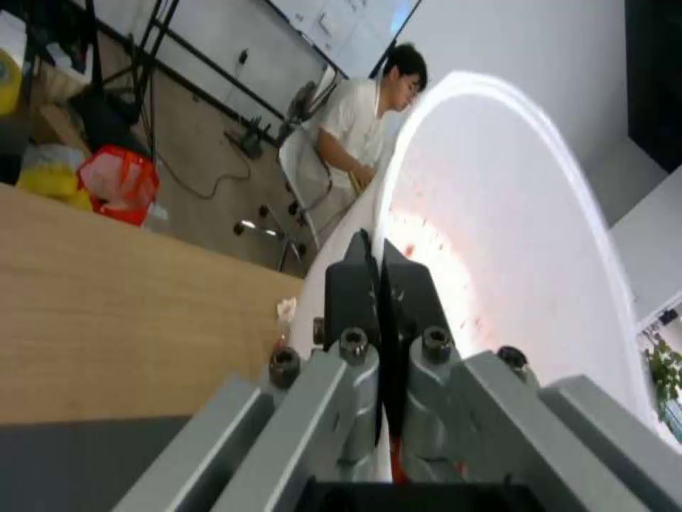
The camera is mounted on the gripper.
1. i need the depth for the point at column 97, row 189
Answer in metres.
approximately 1.24 m
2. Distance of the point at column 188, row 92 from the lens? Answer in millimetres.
approximately 2656 mm
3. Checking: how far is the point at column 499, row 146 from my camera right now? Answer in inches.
approximately 8 in
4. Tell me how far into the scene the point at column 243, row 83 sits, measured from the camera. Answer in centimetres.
approximately 280 cm
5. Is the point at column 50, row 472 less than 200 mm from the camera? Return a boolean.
false
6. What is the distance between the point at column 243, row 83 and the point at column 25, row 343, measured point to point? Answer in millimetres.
approximately 2686 mm
